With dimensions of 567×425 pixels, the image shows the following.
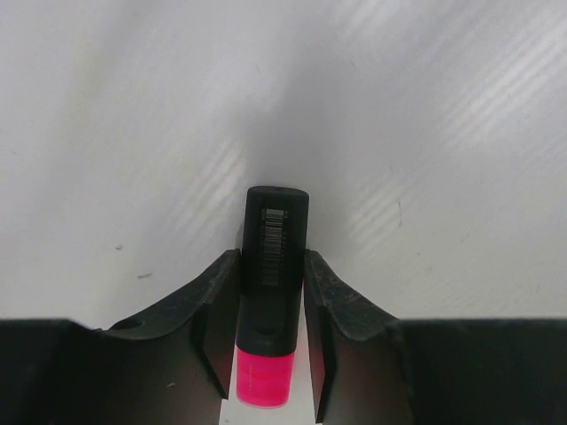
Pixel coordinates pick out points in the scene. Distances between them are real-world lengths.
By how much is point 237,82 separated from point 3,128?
10.2cm

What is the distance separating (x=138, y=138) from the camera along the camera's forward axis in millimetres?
142

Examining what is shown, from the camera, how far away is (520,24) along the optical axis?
0.12m

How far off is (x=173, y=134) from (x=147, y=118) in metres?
0.01

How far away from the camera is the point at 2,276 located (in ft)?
0.57

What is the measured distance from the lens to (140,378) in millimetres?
51

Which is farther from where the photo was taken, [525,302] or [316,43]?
[525,302]

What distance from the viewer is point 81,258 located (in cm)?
16.5

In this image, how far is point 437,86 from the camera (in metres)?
0.13

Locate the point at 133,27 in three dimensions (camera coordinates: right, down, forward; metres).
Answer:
(-0.056, -0.070, 0.126)

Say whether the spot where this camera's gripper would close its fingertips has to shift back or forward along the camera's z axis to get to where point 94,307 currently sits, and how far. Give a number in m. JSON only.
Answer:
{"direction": "forward", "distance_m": 0.026}

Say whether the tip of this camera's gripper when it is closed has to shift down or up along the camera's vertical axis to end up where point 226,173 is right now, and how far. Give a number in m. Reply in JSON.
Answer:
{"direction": "up", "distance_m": 0.034}

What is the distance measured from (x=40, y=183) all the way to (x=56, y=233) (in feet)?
0.08

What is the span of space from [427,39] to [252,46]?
0.06 meters

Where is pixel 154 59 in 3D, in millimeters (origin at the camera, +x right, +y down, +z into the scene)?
(-50, -60, 130)

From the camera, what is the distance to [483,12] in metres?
0.12

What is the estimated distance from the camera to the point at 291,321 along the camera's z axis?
14.5 cm

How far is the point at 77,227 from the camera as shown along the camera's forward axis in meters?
0.16

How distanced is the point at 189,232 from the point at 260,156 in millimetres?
48

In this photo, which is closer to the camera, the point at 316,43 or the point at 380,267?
the point at 316,43

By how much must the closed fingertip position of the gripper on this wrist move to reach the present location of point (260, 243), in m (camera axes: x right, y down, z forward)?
(-0.004, -0.006, -0.013)

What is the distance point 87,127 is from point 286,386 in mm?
141

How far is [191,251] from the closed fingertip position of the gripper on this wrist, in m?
0.04

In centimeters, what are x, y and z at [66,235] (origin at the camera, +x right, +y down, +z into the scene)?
(-10.3, 0.8, 16.1)
